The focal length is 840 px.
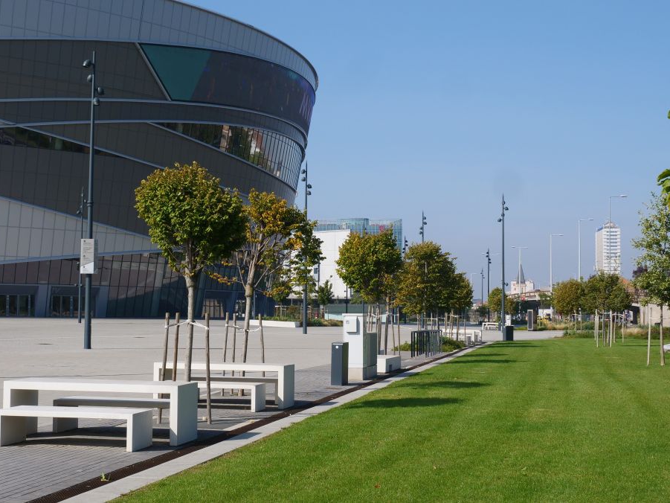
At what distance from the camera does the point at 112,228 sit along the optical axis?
74.8 meters

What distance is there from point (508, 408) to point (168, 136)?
62.2 meters

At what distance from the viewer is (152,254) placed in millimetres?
78725

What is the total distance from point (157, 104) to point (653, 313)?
49194 millimetres

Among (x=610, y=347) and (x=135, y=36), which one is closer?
(x=610, y=347)

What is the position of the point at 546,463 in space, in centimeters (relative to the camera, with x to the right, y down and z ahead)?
(248, 248, 1002)

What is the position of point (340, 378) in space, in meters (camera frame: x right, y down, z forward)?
(0.12, 3.05, 20.29)

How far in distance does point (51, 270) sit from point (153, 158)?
44.2 ft

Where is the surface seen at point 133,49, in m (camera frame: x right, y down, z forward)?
(-16.86, -16.90, 69.85)

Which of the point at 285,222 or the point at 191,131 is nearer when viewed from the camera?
the point at 285,222

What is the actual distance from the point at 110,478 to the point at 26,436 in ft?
10.7

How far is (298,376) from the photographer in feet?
75.5

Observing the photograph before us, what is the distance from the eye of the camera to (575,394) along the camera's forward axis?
18.2m

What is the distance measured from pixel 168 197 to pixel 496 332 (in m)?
69.1

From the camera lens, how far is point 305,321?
59.5 metres

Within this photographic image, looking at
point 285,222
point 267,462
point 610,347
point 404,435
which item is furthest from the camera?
point 610,347

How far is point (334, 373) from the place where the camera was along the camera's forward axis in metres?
20.3

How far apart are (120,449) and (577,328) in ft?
206

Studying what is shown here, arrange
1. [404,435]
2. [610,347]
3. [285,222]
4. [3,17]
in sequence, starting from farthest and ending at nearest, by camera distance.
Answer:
[3,17] → [610,347] → [285,222] → [404,435]

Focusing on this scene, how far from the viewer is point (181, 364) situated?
21.7 meters

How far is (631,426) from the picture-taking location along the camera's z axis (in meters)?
13.2

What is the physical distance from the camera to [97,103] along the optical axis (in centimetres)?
3285

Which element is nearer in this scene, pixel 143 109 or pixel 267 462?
pixel 267 462
